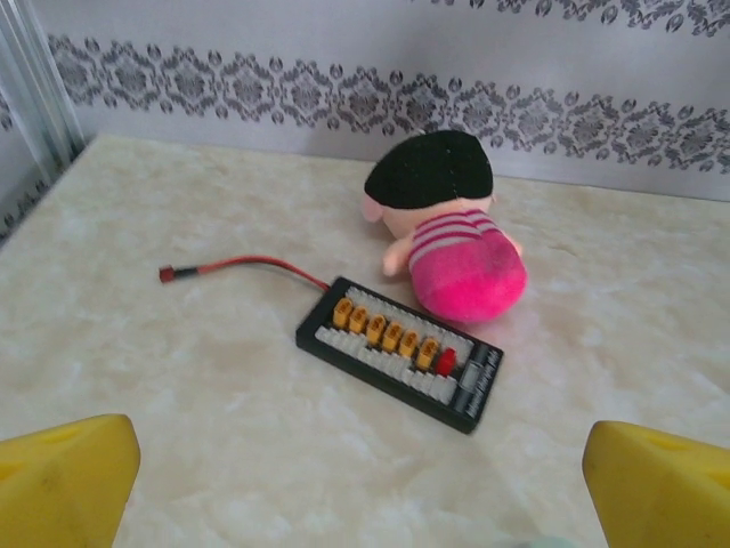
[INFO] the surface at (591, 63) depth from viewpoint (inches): 17
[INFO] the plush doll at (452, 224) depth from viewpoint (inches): 14
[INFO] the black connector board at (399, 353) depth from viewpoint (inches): 13
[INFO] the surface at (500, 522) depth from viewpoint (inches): 11
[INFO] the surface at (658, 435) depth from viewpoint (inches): 3
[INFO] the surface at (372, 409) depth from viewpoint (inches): 12
